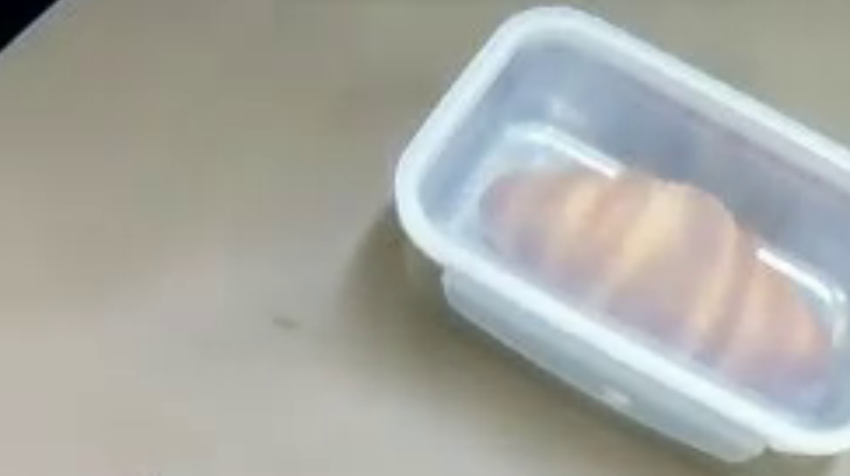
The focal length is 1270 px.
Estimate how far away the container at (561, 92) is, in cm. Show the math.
Actual size ≈ 12.9 cm
Edges: (587, 393), (744, 100)
Apparent size = √((744 - 587)² + (393 - 100)²) = 332 px
Depth = focal length × actual size / apparent size = 1270 × 12.9 / 332 = 49.3 cm
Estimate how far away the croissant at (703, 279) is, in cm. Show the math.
Actual size ≈ 14.1 cm
Edges: (507, 176), (829, 345)
Apparent size = √((829 - 507)² + (345 - 176)²) = 364 px
Depth = focal length × actual size / apparent size = 1270 × 14.1 / 364 = 49.2 cm
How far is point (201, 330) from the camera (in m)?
0.45
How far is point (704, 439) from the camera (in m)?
0.44
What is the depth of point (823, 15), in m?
0.62
